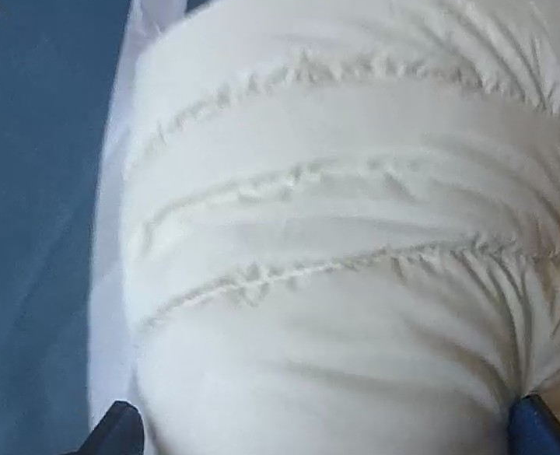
**Question:** the cream puffer jacket at (370, 207) or the point at (75, 389) nearer to camera
**Answer:** The cream puffer jacket at (370, 207)

**Question:** What is the direct line distance between the cream puffer jacket at (370, 207) and the point at (58, 26)? Roughly is fine.
**Answer:** Around 169 mm

**Question:** From where this photo was taken, how far away is the point at (84, 423)? Roughly is fine.
**Answer:** Around 121 mm

**Question:** What distance is the point at (55, 435) from the camera at? Roughly is fine.
**Answer:** Around 116 mm

**Question:** How far does the camera sit from the point at (428, 267)? Roughly is fine.
**Answer:** Around 91 mm

**Question:** What's the z-distance of the point at (70, 114) from the camera? Roughly is fine.
**Answer:** Around 165 mm

